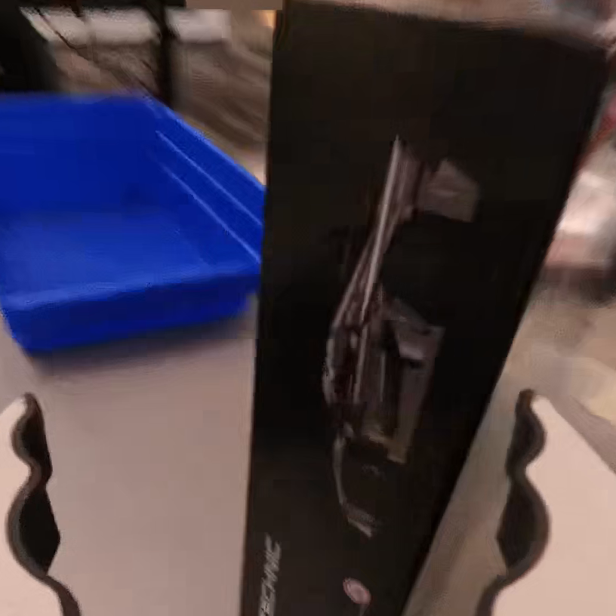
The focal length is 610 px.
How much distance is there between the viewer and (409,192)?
14.5cm

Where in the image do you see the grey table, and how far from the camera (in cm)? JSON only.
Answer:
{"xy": [165, 512], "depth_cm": 33.5}

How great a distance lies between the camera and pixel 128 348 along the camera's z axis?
476 mm

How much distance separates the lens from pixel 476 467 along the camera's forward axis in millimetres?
234

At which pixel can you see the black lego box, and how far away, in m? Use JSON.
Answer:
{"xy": [408, 355], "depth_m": 0.158}

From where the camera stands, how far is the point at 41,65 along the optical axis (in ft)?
7.433

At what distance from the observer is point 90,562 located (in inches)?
11.79

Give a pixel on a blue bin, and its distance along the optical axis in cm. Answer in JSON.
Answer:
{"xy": [95, 214], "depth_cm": 67.6}
